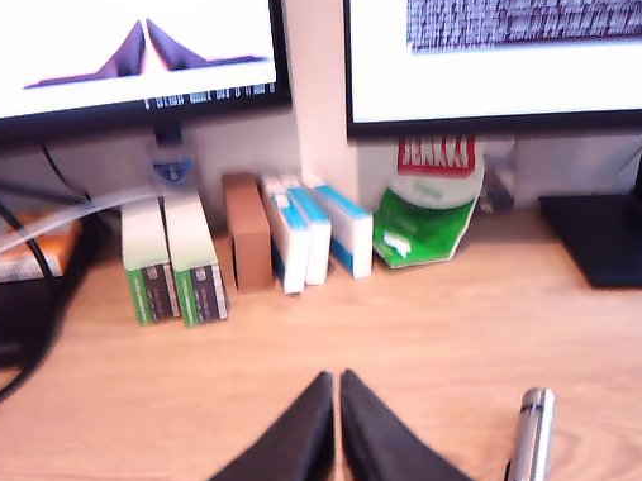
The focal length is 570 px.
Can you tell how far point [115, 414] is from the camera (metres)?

0.339 meters

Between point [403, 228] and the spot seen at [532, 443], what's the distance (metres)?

0.300 meters

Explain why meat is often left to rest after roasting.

Resting lets the juices settle back through the meat so that fewer run out when it is carved.

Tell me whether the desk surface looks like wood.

Yes, it does.

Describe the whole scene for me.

A wooden desk stands against a pale wall, with screens above it and a row of small boxes and a green and white bag toward the back. A silver cylindrical object lies near the front right, and dark cables run along the left side. Dark gripper fingers reach in from the bottom edge.

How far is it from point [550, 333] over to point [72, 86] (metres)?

0.374 meters

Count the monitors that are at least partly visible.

There are two monitors partly in view.

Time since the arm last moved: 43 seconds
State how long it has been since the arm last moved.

43 seconds

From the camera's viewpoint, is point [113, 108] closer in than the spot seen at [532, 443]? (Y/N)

N

